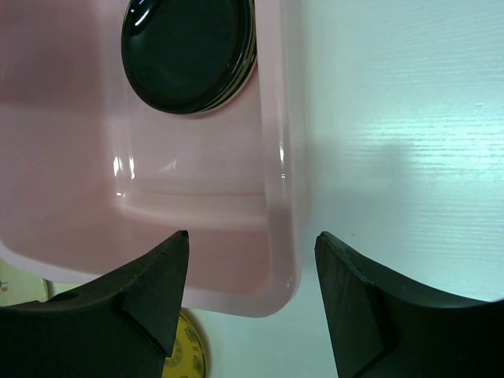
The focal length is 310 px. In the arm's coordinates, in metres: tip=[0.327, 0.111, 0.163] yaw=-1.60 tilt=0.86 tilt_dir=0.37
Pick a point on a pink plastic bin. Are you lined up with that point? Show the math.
Pink plastic bin: pixel (105, 173)
Where the gripper would land if it went straight down: (276, 226)
Error right in the image ≈ -0.279 m
Error up in the image ≈ 0.029 m
Image right, in the arm's axes = (cos(yaw), sin(yaw)) = (cos(-1.60), sin(-1.60)) = (-0.029, -1.000)
Image up, in the arm's axes = (-sin(yaw), cos(yaw)) = (1.000, -0.029)
Move = error right · image right + error up · image up = -0.279 · (-0.029, -1.000) + 0.029 · (1.000, -0.029) = (0.037, 0.278) m
New position = tip + move = (0.327, 0.111) + (0.037, 0.278) = (0.364, 0.389) m
Length of the move = √(0.037² + 0.278²) = 0.280 m
Lined up (within 0.02 m)? 0.280 ≥ 0.02, so no
